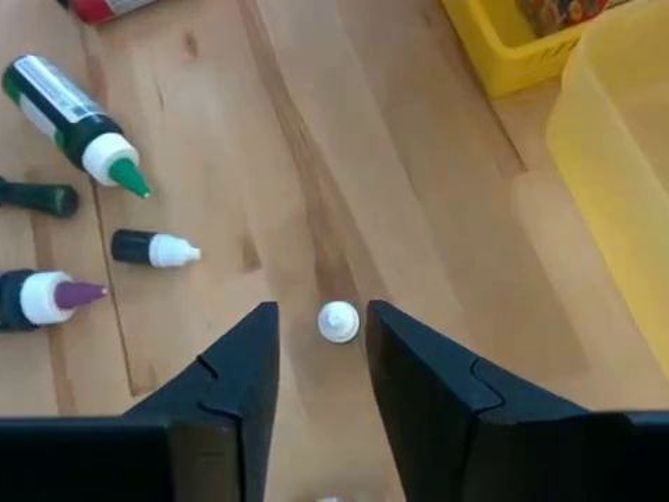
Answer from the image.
Q: What's the spatial distance between the green-tipped bottle at [74, 119] and the tiny white-capped bottle at [336, 324], in centimeters? Number only.
A: 17.8
Q: Looking at this photo, what's the depth of the tiny white-capped bottle at [336, 324], in centimeters? Number only.
A: 21.8
Q: Give me the direct distance from the spot at [128, 375] to the spot at [456, 208]. (Unit: centimeters) Number only.
A: 19.3
Q: Give me the range from the camera to the green-tipped bottle at [74, 119]. (Unit: centimeters) Number only.
A: 23.1
Q: Measure the straight-line distance from the spot at [259, 52] to the spot at [587, 77]. (Unit: centimeters) Number only.
A: 17.5
Q: How far from the camera would you say the spot at [259, 52] is, in centimeters? Number only.
A: 26.9
Q: Camera distance of the spot at [587, 77], in centimeters? Number only.
A: 17.9
Q: what is distance of the spot at [62, 402] to the camera
(Unit: centimeters) Number only.
A: 23.2
